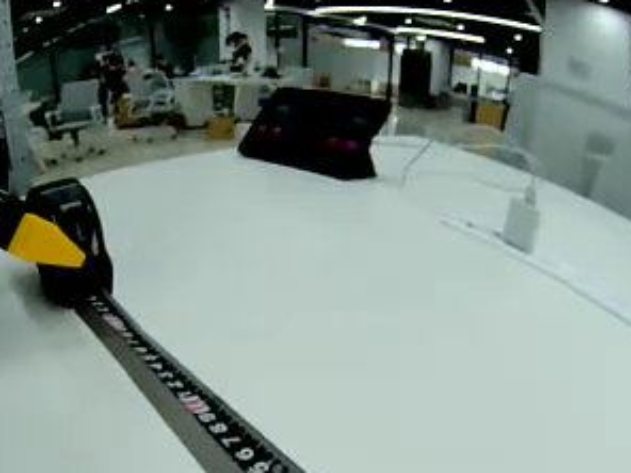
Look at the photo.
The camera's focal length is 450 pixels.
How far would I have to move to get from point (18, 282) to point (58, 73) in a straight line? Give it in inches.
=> My estimate is 233.4 in.
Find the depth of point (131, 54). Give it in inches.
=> Approximately 216.3 in.
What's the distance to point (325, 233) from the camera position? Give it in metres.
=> Its depth is about 0.444 m.
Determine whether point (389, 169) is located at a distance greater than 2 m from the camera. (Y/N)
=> N.
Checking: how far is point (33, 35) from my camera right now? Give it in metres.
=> About 4.631 m.
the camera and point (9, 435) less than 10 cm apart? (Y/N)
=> N.
